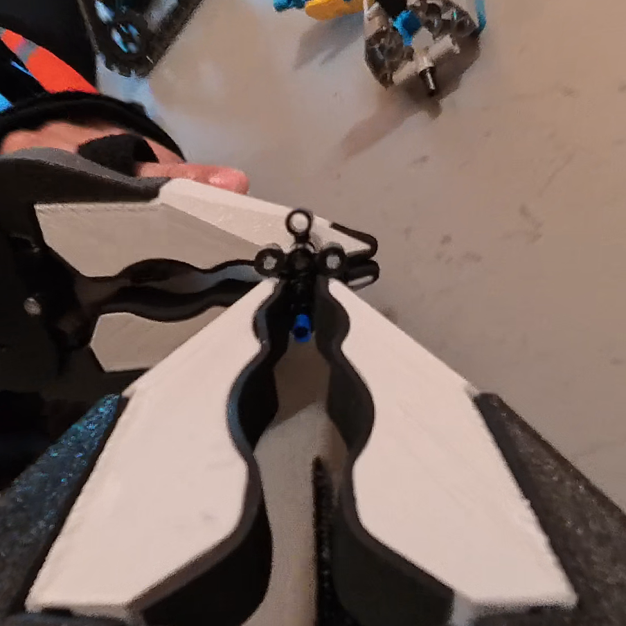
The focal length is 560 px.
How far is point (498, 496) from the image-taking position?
0.075 metres

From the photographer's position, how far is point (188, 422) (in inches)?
3.47

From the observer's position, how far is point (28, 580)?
0.064 m

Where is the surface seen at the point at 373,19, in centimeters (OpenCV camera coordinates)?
(2.2, -10.4, 20.7)

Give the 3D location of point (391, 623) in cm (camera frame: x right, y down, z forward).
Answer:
(1.0, 4.0, 6.9)

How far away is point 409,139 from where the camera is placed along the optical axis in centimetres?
21.8

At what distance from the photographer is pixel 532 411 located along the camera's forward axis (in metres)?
0.147

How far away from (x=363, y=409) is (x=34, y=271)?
137 millimetres

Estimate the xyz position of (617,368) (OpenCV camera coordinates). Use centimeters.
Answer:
(7.4, 1.4, 13.6)

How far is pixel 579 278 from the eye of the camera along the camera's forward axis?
5.96 inches

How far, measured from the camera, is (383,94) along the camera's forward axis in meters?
0.238

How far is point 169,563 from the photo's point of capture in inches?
2.59

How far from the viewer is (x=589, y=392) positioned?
139 mm
